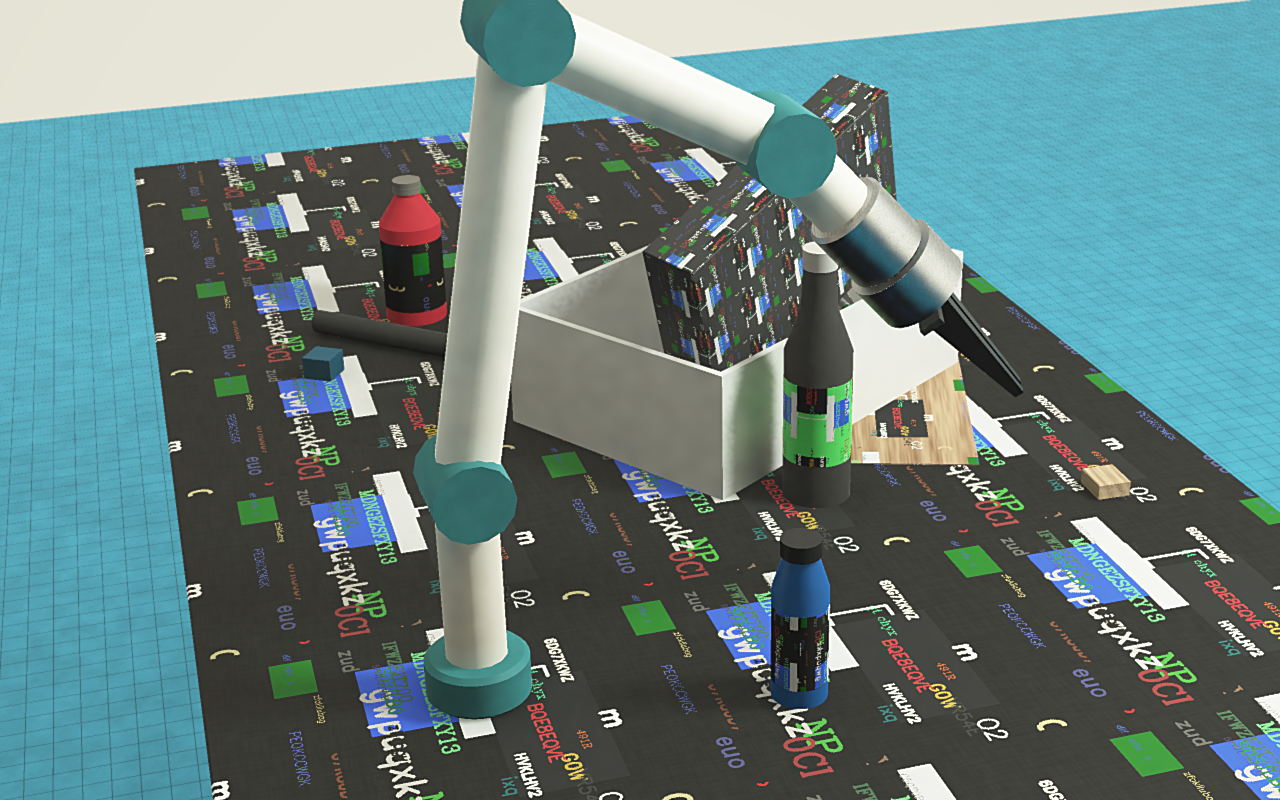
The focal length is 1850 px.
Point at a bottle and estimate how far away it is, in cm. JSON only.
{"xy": [412, 257], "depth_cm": 198.2}
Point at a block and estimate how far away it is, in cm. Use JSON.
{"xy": [323, 363], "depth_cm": 188.0}
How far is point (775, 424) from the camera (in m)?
1.666
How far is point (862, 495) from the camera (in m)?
1.639
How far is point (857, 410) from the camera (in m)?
1.767
